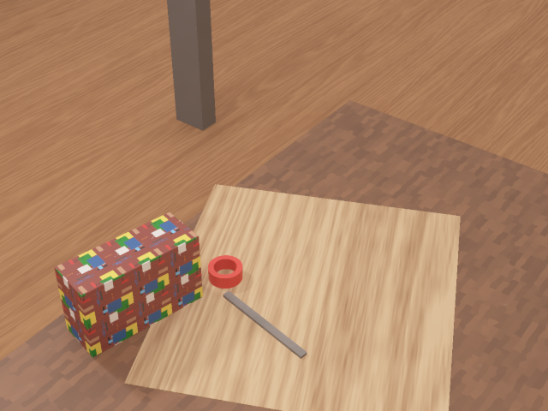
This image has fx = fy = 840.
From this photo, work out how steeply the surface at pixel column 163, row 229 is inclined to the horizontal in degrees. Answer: 0
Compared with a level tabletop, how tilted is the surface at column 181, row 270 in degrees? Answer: 90
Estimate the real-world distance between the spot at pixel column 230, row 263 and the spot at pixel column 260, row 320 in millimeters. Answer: 112
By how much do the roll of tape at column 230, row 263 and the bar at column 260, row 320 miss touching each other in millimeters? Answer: 9
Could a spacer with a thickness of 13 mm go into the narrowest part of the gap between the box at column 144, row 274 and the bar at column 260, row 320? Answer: Yes.
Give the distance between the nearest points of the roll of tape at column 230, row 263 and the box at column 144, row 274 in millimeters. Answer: 24
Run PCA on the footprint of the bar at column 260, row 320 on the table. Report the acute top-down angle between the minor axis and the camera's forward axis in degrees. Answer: 47
